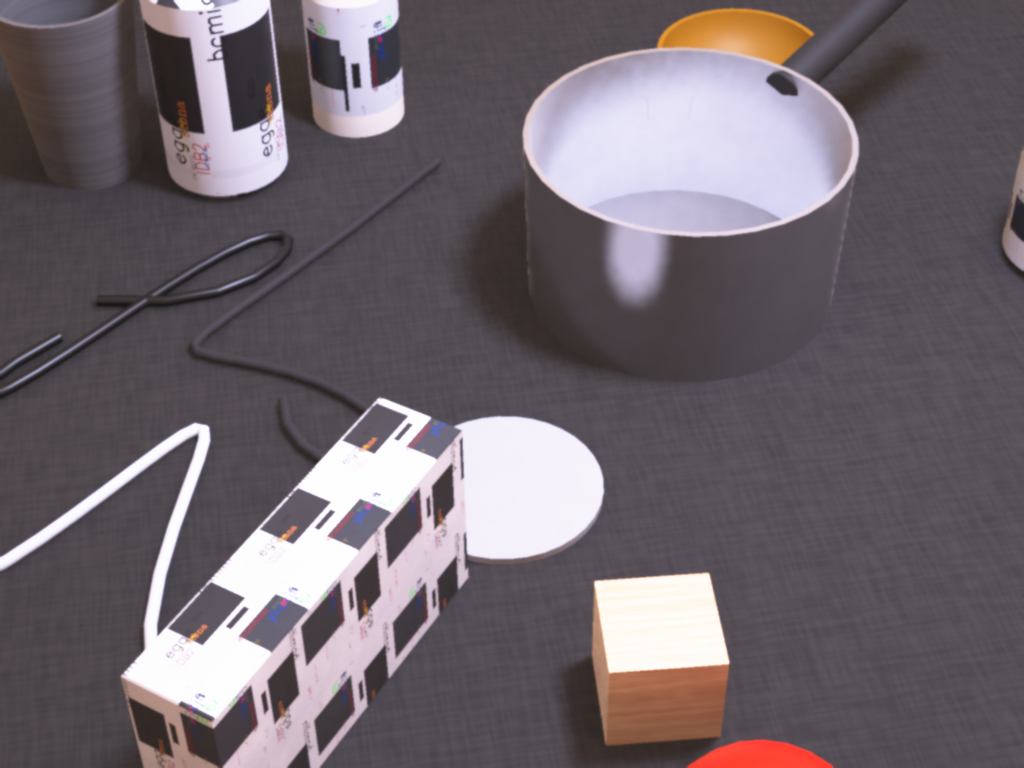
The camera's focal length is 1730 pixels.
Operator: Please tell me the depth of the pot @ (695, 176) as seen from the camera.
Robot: ~99.0 cm
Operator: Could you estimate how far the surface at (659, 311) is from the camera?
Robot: ~84.9 cm
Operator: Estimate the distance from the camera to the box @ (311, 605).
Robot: ~65.0 cm
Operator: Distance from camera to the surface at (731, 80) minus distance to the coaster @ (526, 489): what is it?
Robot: ~12.5 cm
